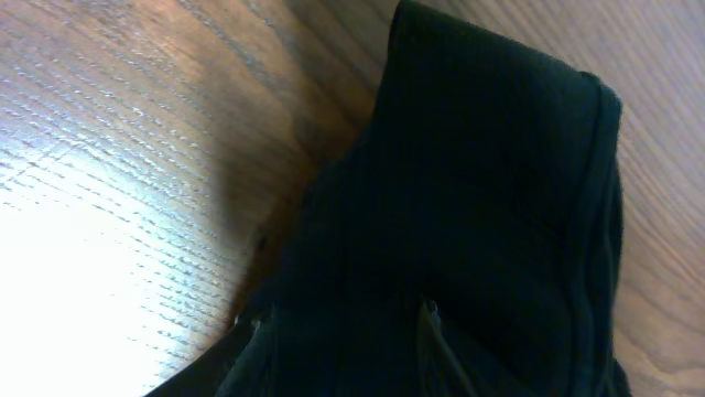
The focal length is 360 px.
- does point (240, 77) sit further than 20 centimetres away from the lens
Write 1 for yes and 0 for no.
= 0
- How much more depth does point (590, 52) have than point (262, 50) in cm? Digits only.
= 6.2
- Depth reading at point (79, 25) in cm? Digits only.
= 10.7
- In this picture, how far from the camera is point (173, 180) in cm? Digits only.
= 12.4
